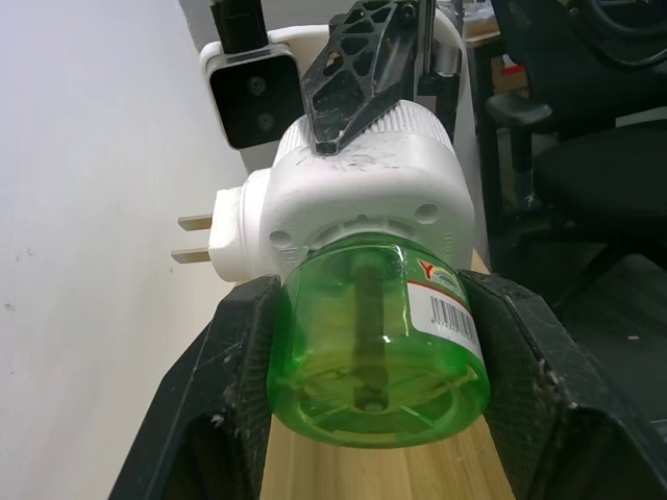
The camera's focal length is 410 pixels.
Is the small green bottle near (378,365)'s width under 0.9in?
No
